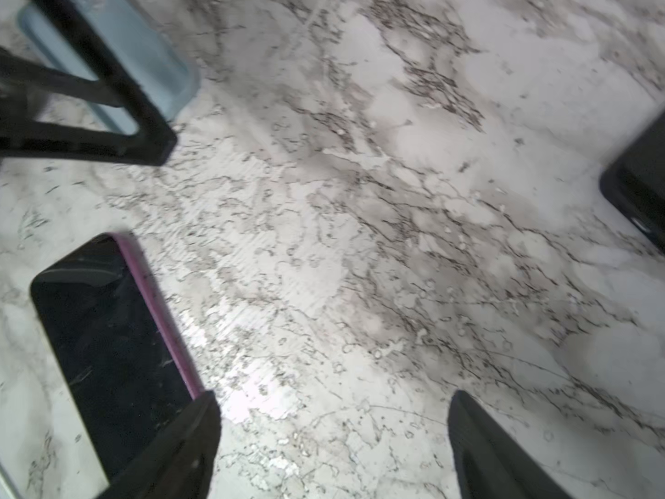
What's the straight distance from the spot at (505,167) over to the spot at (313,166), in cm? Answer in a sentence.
A string stretched from the spot at (505,167) to the spot at (313,166) would measure 13.3 centimetres.
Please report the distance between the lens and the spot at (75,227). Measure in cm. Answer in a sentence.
The distance between the lens and the spot at (75,227) is 22.6 centimetres.
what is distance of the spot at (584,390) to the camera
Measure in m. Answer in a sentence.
The spot at (584,390) lies at roughly 0.192 metres from the camera.
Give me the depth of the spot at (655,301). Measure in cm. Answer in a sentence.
The distance between the lens and the spot at (655,301) is 19.4 centimetres.
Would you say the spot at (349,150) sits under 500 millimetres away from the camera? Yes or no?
yes
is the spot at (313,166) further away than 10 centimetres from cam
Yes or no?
yes
